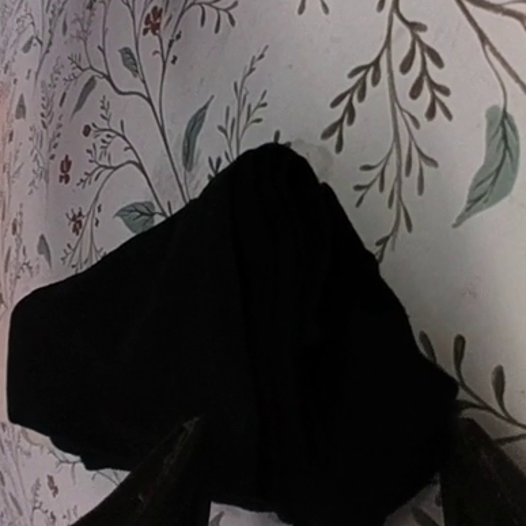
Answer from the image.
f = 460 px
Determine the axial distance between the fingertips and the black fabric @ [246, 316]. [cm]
2.3
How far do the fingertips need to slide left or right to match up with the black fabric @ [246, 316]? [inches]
0.8 to the left
